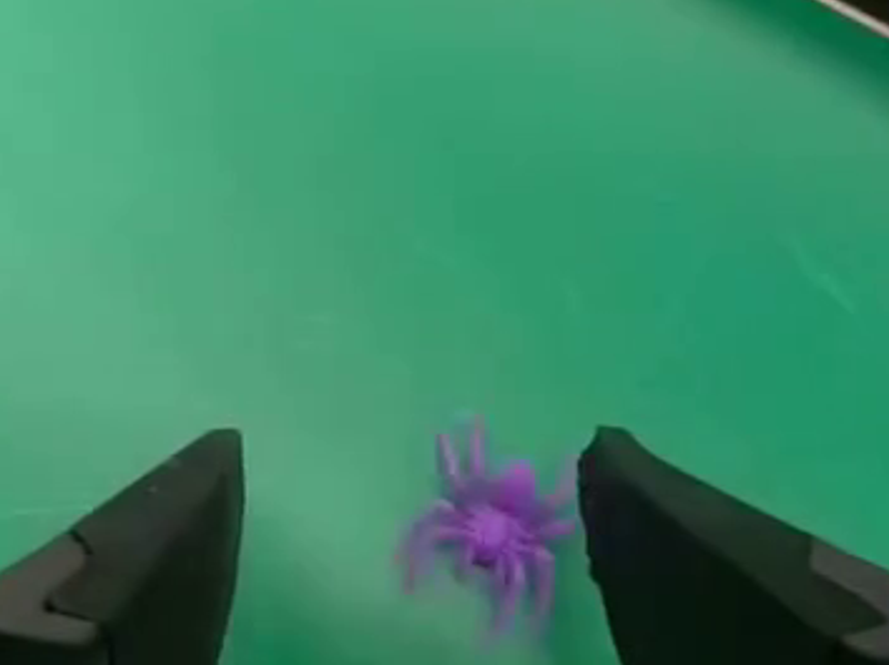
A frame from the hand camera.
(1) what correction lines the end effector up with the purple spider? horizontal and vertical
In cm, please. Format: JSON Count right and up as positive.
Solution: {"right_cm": 1.2, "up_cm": -1.7}
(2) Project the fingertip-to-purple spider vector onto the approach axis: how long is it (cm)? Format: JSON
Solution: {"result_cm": 0.9}
